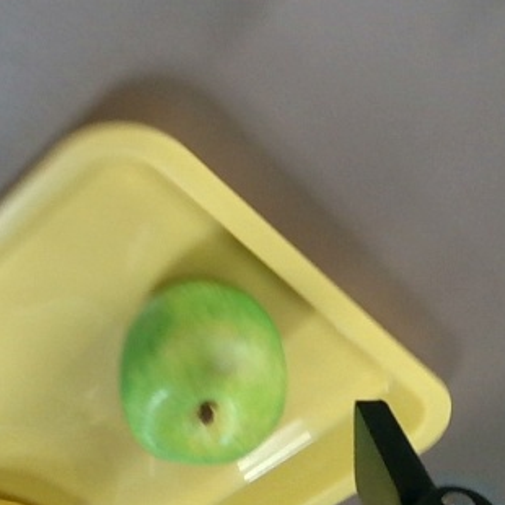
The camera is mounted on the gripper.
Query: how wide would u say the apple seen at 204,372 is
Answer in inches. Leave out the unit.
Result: 3.0
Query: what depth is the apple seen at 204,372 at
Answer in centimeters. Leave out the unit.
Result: 27.9
